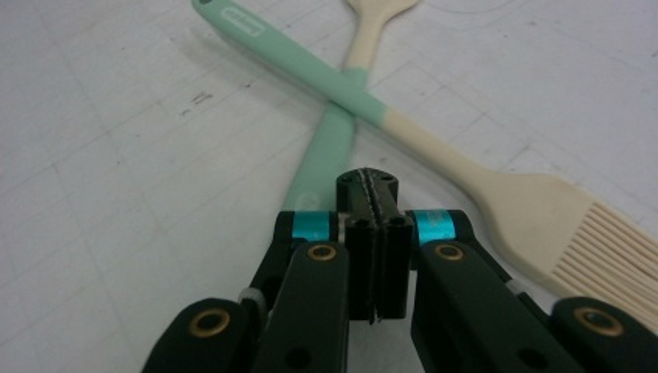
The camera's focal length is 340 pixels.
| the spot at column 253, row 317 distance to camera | 64 mm |
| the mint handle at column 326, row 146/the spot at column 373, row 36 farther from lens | the spot at column 373, row 36 |
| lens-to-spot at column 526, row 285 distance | 100 mm |
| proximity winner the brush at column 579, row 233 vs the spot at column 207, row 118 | the brush at column 579, row 233 |
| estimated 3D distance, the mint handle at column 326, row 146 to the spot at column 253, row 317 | 70 mm |
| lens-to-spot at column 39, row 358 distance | 101 mm |
